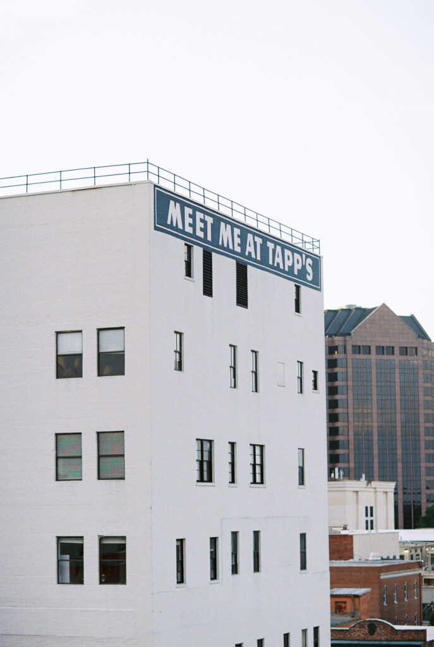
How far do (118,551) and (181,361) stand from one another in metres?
9.12

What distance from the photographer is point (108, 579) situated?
44.5 m

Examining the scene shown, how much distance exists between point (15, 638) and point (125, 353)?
44.0ft

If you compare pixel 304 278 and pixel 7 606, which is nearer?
pixel 7 606

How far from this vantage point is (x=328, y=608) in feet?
199

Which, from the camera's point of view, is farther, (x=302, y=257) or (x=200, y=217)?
(x=302, y=257)

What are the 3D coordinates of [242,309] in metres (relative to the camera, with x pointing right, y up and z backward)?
(1.35, 0.74, -53.97)

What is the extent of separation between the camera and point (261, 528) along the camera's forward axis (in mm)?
53938

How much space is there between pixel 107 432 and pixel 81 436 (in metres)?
1.27

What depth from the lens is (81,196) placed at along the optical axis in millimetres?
47031

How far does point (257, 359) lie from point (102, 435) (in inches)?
480

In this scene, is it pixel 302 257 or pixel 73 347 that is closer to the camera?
pixel 73 347

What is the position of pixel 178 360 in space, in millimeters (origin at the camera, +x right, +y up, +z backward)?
(-1781, -1708, -47812)

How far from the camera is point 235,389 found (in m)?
52.6

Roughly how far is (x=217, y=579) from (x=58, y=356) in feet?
43.4

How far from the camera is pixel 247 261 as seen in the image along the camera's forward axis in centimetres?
5522

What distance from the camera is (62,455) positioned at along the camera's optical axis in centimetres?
4631

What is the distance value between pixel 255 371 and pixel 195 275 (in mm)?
7729

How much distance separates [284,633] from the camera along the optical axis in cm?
5509

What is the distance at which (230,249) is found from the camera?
5350cm

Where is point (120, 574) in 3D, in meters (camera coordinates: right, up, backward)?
(-4.11, -10.73, -44.31)
